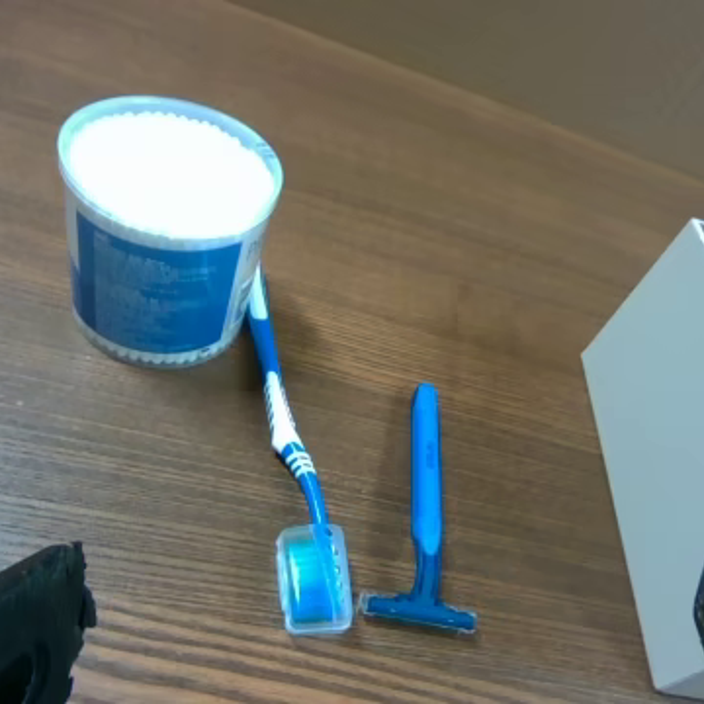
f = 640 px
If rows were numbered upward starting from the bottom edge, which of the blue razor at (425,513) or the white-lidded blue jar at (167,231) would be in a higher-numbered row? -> the white-lidded blue jar
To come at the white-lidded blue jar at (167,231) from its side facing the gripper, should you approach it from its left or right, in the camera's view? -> right
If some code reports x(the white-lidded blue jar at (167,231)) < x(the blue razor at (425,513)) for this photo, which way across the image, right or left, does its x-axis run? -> right
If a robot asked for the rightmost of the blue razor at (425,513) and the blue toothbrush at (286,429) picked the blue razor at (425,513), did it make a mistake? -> no
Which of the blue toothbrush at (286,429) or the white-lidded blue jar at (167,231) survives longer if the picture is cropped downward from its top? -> the blue toothbrush
